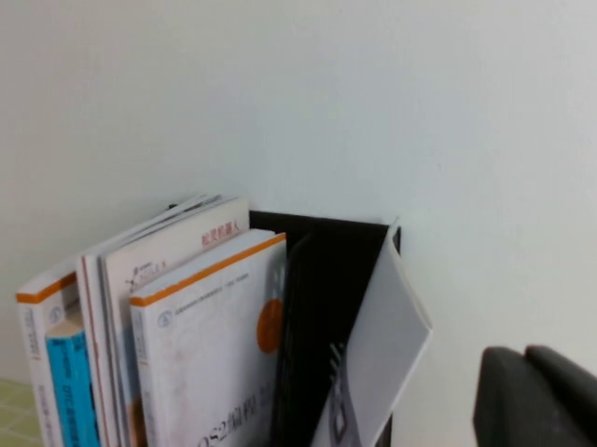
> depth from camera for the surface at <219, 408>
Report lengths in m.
0.470 m
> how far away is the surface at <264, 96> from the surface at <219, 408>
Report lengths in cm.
28.8 cm
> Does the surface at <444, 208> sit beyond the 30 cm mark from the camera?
yes
